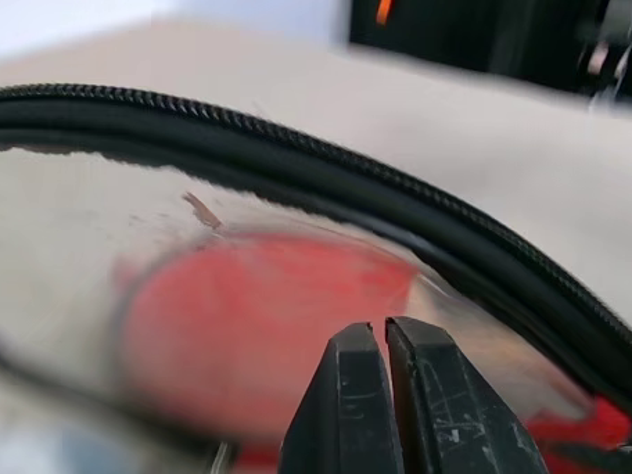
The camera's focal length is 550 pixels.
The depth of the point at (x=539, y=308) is 0.095 m.
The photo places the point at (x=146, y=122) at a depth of 0.097 m.
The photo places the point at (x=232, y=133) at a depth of 0.096 m.
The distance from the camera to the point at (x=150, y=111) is 0.098 m.
